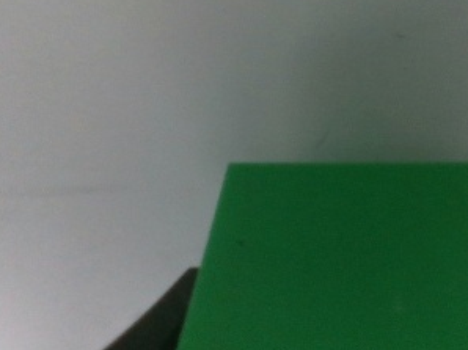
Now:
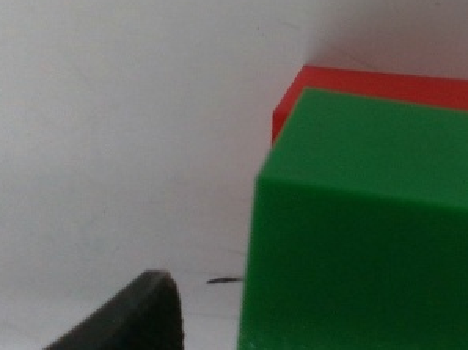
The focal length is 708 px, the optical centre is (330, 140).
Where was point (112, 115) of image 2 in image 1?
out of view
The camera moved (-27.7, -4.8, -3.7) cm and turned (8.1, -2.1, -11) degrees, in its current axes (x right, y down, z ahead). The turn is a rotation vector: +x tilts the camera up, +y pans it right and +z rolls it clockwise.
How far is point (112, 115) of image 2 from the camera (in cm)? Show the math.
Same point in image 1: out of view, so can't triangulate
Depth by eye ≈ 17.1 cm
